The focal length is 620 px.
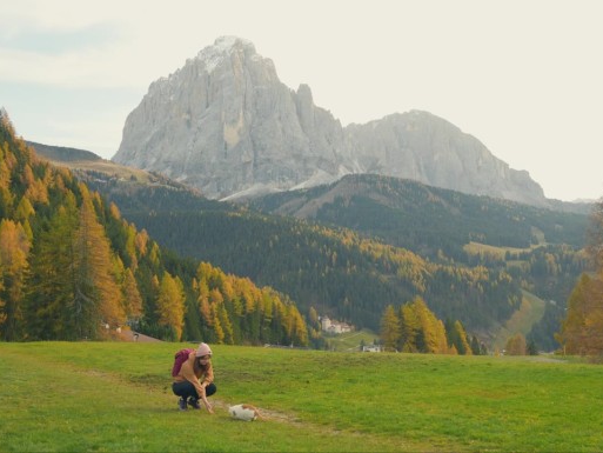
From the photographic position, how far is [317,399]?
31.3 meters

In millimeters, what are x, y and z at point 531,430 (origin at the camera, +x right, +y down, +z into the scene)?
(8762, 7741, 23669)

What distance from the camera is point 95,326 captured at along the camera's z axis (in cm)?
7558

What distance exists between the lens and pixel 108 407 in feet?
82.7

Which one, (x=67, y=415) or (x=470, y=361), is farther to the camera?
(x=470, y=361)

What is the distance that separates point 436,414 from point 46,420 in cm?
1574

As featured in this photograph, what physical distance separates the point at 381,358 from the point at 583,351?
2951 cm

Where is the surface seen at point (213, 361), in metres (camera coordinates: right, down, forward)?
(-6.71, 10.28, 46.74)

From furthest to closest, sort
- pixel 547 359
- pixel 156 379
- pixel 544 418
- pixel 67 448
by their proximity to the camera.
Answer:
pixel 547 359, pixel 156 379, pixel 544 418, pixel 67 448

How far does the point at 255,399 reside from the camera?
3230cm

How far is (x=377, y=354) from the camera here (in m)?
53.4

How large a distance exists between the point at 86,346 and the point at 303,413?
35.4 meters

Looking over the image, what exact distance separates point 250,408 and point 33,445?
933cm

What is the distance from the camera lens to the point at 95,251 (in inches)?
3005

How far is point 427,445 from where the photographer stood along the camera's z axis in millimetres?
21728

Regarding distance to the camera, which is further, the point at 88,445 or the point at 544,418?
the point at 544,418

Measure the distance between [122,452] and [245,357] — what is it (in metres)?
34.4

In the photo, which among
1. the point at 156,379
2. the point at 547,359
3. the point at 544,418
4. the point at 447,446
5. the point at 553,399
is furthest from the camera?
the point at 547,359

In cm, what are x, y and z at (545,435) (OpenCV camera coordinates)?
(887, 760, 2259)

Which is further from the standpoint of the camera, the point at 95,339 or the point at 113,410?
the point at 95,339

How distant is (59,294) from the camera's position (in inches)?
2940

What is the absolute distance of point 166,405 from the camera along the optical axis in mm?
26828

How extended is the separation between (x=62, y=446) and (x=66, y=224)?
66747mm
